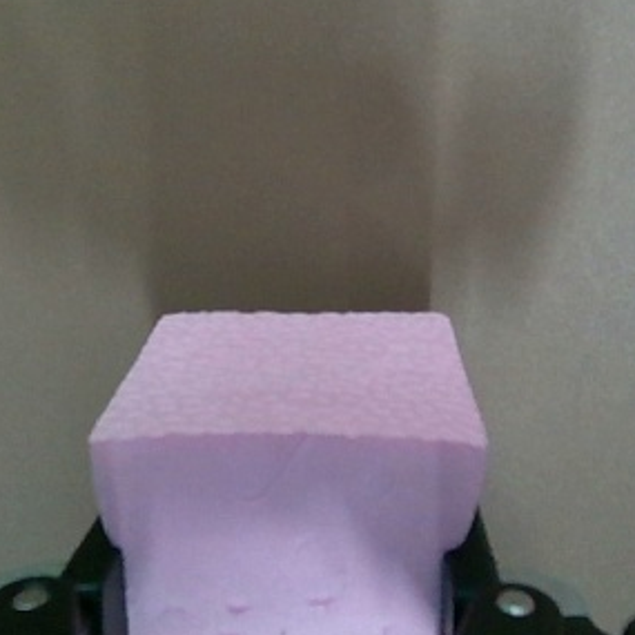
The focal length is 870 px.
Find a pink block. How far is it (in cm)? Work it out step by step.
Position in the image: (290, 460)
Opposite edges: (112, 534), (464, 534)
Size in the image = 464 − 112 = 352 px
True size ≈ 5.3 cm
Distance = focal length × true size ÷ size in the image = 870 × 5.3 ÷ 352 = 13.1 cm
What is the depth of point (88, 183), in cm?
20.5
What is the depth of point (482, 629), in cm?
11.1
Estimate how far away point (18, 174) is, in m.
0.207
